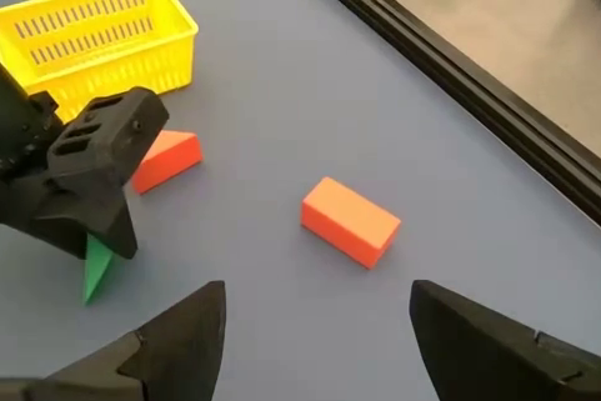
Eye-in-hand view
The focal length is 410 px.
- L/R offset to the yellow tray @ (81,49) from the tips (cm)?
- Left 19.7 cm
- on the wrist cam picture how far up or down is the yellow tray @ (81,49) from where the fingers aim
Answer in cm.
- Up 8.0 cm
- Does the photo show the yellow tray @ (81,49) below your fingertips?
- No
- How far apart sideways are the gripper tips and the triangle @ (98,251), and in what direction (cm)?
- Left 12.8 cm
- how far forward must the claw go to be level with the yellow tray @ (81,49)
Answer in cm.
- About 32.1 cm
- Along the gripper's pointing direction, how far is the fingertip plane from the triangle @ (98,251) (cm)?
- About 14.6 cm
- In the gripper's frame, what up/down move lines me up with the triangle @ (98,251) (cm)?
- Down 5.2 cm
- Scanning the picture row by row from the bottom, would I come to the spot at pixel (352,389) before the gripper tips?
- Yes
